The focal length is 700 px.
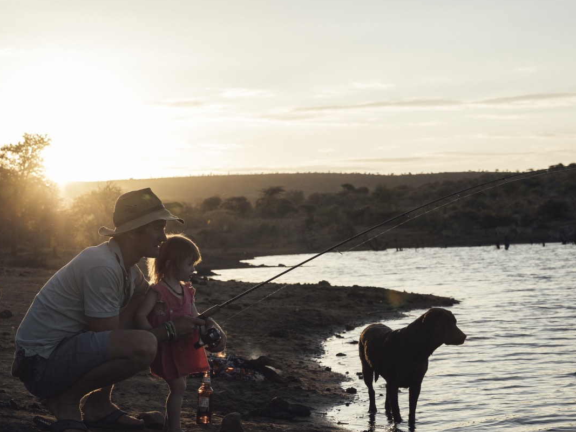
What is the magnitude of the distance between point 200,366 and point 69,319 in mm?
1025

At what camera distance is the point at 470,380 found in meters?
9.06

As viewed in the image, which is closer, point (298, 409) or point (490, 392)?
point (298, 409)

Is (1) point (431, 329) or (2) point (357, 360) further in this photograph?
(2) point (357, 360)

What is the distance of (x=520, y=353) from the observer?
10949mm

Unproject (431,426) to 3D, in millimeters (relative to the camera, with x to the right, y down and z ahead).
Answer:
(1389, 2053, 6869)

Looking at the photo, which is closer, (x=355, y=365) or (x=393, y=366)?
(x=393, y=366)

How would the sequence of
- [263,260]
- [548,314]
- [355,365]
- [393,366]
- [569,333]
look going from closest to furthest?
[393,366] < [355,365] < [569,333] < [548,314] < [263,260]

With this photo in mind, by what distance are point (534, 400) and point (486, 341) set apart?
4152 mm

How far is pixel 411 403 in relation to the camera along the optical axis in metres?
6.91

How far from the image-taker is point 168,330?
184 inches

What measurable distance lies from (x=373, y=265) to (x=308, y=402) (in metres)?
23.7

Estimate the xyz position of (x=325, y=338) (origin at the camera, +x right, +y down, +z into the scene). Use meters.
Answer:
(0.68, 2.21, 12.66)

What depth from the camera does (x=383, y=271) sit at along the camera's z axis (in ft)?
91.5

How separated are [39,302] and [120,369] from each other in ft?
2.35

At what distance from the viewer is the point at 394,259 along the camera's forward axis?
34035 millimetres

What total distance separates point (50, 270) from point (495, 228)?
32.5m

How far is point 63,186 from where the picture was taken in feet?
107

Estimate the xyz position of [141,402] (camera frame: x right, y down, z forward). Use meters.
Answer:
(-1.34, 1.71, 6.31)

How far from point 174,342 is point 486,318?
1133 centimetres

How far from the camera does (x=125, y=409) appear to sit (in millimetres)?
5950

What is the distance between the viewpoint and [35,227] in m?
26.4

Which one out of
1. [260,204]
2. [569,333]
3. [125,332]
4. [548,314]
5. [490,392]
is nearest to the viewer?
[125,332]
